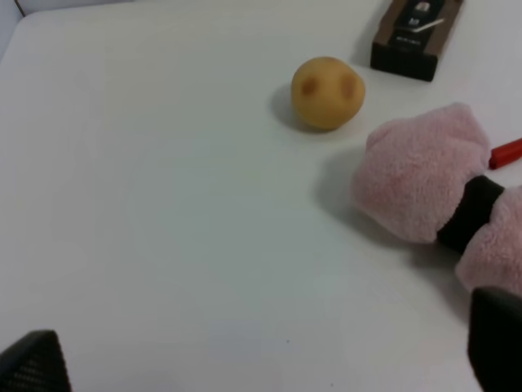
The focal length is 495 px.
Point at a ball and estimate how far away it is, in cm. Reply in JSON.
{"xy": [329, 92], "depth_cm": 44.8}
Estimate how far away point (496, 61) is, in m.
0.53
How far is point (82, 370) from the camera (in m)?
0.35
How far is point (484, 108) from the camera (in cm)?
48.3
